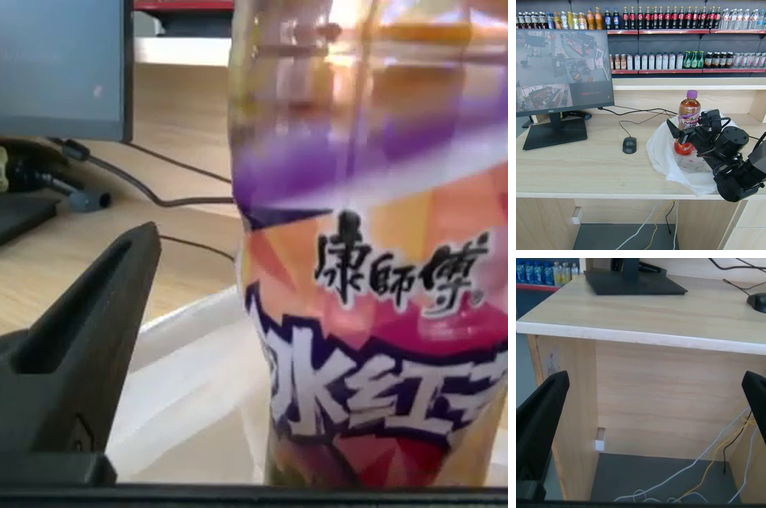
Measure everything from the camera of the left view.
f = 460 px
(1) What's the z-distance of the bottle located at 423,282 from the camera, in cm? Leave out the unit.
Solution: 5.7
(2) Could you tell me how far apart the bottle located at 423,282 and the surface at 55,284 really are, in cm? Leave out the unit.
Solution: 37.5
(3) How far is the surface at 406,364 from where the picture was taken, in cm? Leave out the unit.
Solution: 6.2
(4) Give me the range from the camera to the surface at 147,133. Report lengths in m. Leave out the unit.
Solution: 0.531
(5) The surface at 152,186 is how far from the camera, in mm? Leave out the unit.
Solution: 547
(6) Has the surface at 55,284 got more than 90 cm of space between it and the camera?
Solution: nope
